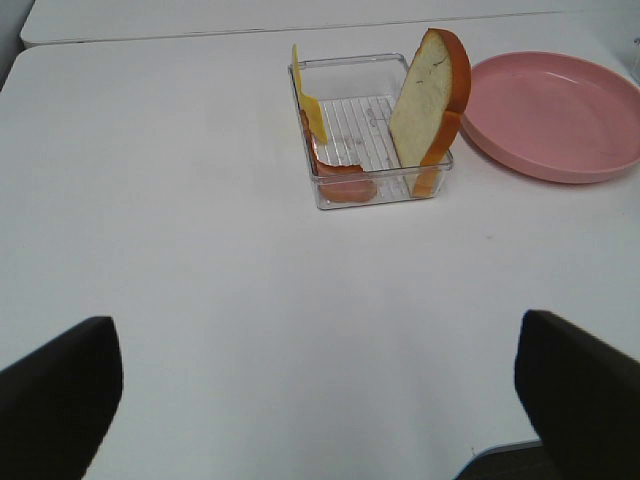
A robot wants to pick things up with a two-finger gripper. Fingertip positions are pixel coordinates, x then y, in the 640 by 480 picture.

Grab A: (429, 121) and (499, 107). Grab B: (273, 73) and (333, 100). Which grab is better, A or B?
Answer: B

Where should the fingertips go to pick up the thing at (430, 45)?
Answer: [[285, 161], [330, 157]]

